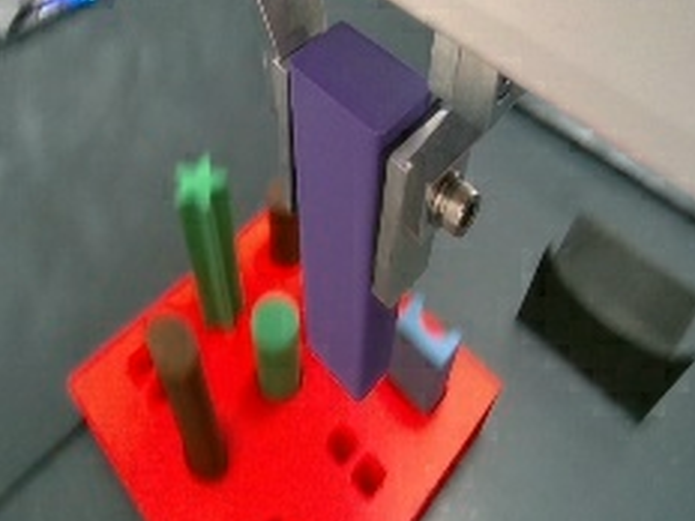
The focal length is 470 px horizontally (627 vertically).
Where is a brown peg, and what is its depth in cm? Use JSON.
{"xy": [172, 342], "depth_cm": 24.3}
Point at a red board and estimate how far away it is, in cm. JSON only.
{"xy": [328, 483], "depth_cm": 31.6}
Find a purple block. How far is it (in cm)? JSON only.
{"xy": [351, 100], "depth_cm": 11.7}
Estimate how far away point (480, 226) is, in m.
0.50
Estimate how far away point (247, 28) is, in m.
0.45
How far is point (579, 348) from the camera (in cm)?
40.5
